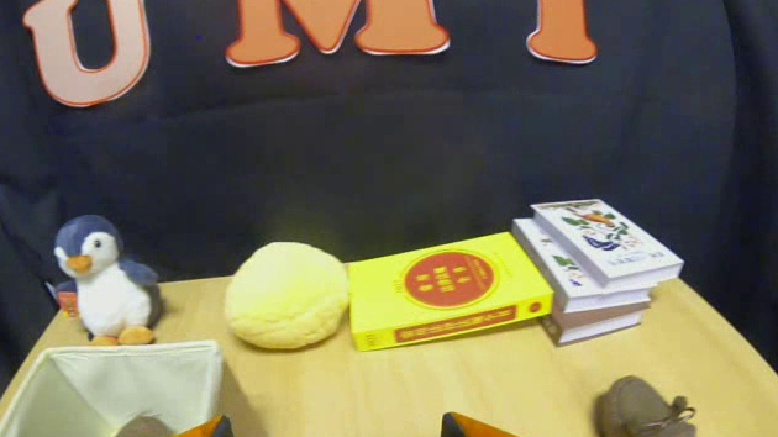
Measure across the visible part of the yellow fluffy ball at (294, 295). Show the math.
Actual size ≈ 15.4 cm
Edge pixels: (226, 295), (347, 295)
Apparent size = 347 - 226 = 121 px
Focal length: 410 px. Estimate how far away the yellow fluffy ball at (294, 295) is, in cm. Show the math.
Distance = focal length · actual size / apparent size = 410 · 15.4 / 121 = 52.2 cm
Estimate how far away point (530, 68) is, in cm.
60.5
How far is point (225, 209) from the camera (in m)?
0.75
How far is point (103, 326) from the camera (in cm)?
53.0
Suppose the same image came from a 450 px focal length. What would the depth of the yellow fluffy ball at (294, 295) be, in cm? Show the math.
Distance = focal length · actual size / apparent size = 450 · 15.4 / 121 = 57.3 cm
